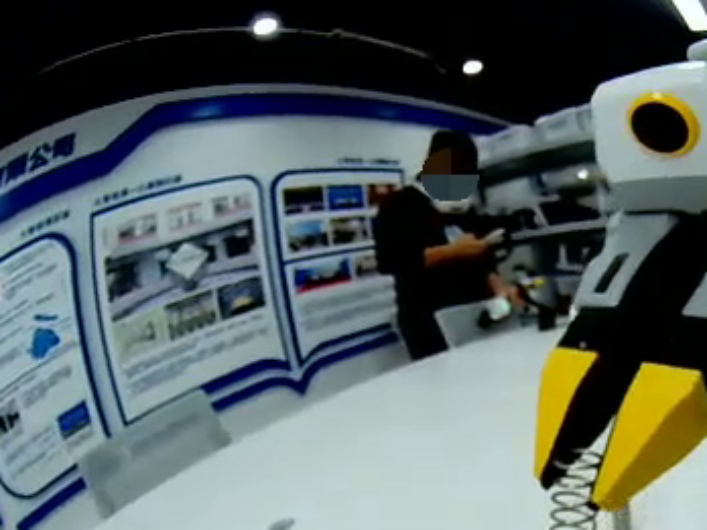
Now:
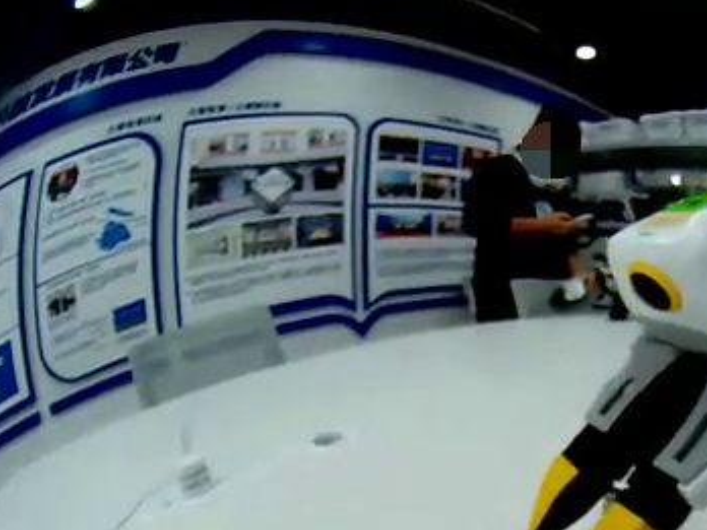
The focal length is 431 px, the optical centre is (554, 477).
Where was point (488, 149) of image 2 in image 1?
[391, 182]
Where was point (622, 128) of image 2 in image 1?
[520, 135]
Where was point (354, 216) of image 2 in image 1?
[272, 276]
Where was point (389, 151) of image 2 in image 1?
[294, 204]
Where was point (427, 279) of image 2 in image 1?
[354, 324]
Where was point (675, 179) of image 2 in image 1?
[582, 174]
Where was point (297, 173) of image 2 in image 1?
[208, 244]
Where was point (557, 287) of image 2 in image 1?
[482, 309]
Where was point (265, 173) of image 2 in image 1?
[177, 250]
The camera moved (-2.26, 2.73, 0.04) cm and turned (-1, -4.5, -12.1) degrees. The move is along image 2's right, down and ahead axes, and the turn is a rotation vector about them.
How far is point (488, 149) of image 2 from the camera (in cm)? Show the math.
In image 1: (391, 182)
Lens distortion: too large to triangulate
Estimated depth ≈ 214.5 cm
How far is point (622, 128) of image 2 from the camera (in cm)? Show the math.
In image 1: (520, 135)
Lens distortion: too large to triangulate
Estimated depth ≈ 202.6 cm
